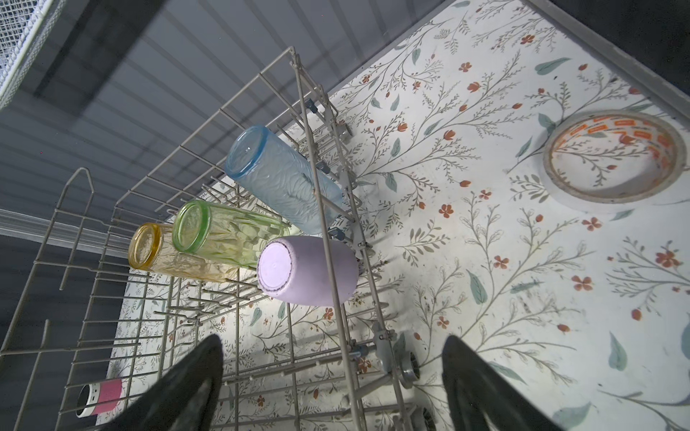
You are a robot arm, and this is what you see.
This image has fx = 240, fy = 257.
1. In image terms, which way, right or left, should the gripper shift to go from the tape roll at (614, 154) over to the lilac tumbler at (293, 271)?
left
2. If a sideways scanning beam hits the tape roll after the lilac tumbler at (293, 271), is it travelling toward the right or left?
right
